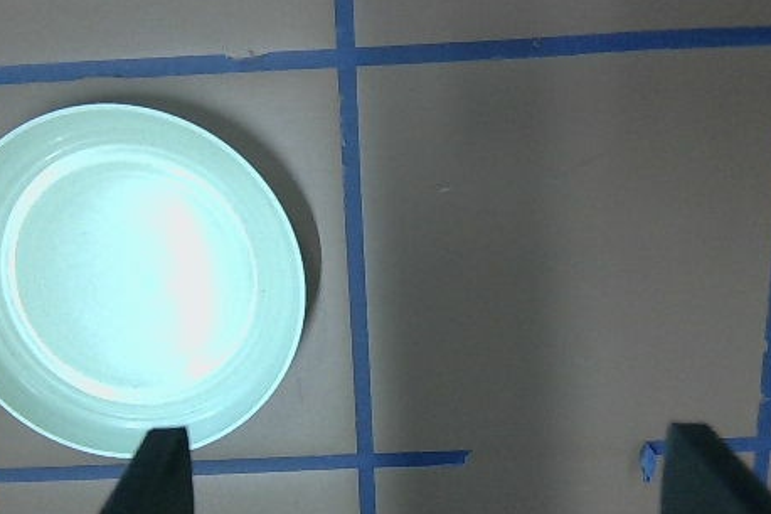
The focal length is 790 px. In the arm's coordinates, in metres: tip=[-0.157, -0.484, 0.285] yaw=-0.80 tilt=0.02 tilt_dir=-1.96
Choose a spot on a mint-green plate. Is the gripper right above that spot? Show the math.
Mint-green plate: pixel (125, 287)
Where the gripper would land: (396, 212)
Offset right in the picture ≈ -0.154 m
Offset up in the picture ≈ -0.040 m
Picture right, in the arm's axes = (cos(yaw), sin(yaw)) = (cos(-0.80), sin(-0.80)) = (0.697, -0.717)
Picture up, in the arm's axes = (-sin(yaw), cos(yaw)) = (0.717, 0.697)
Move = offset right × picture right + offset up × picture up = -0.154 × (0.697, -0.717) + (-0.040) × (0.717, 0.697) = (-0.136, 0.083) m
Goal = tip + move = (-0.157, -0.484) + (-0.136, 0.083) = (-0.293, -0.401) m
Distance to move = √((-0.136)² + 0.083²) = 0.159 m
Lined up (within 0.02 m)? 0.159 ≥ 0.02, so no
